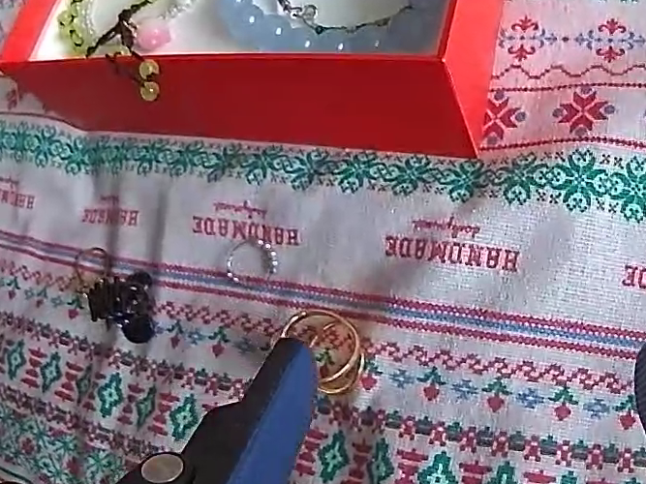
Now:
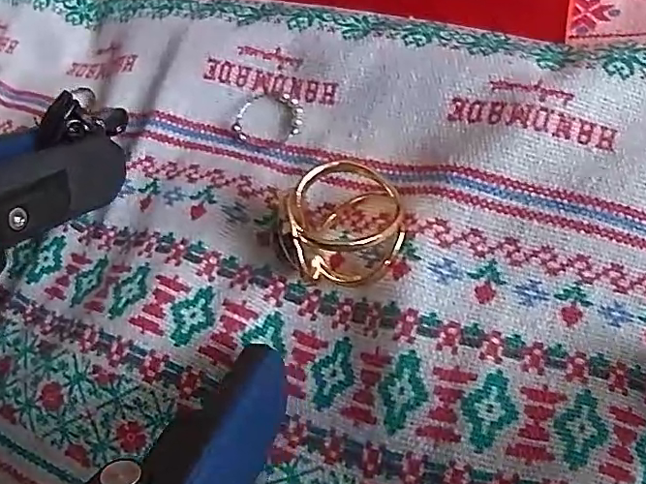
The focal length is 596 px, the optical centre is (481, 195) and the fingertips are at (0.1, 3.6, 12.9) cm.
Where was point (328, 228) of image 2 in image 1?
[314, 345]
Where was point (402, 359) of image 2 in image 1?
[377, 445]
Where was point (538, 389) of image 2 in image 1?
[471, 464]
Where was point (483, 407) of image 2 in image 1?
[433, 478]
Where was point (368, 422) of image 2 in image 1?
out of view
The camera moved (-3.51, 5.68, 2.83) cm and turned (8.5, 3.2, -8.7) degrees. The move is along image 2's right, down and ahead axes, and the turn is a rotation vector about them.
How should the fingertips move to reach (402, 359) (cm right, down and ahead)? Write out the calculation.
In image 1: (377, 445)
Lens distortion: too large to triangulate
Estimated depth ≈ 11.8 cm
Right of the camera ≈ -1.6 cm
Down from the camera ≈ 3.4 cm
Offset = (right, down, depth) − fingertips = (-1.6, 3.4, 11.8) − (0.1, 3.6, 12.9) = (-1.7, -0.2, -1.1) cm
Between the fingers? yes
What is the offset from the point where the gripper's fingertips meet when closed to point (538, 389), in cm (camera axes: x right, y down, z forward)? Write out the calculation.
In image 1: (471, 464)
Lens distortion: too large to triangulate
Estimated depth ≈ 11.2 cm
Right of the camera ≈ 1.1 cm
Down from the camera ≈ 3.8 cm
Offset = (right, down, depth) − fingertips = (1.1, 3.8, 11.2) − (0.1, 3.6, 12.9) = (1.0, 0.2, -1.7) cm
Between the fingers? yes
